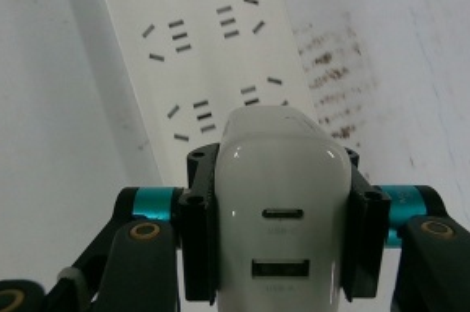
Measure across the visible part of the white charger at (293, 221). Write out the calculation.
Real span ≈ 2.9 cm
Opposite edges: (218, 221), (343, 221)
Span in pixels = 343 − 218 = 125 px
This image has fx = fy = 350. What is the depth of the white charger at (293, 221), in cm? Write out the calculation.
Depth = focal length × real span / span in pixels = 350 × 2.9 / 125 = 8.1 cm
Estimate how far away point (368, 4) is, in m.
0.21
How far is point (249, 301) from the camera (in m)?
0.09
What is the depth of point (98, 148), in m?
0.21
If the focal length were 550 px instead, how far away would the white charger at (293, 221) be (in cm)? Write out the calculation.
Depth = focal length × real span / span in pixels = 550 × 2.9 / 125 = 12.8 cm
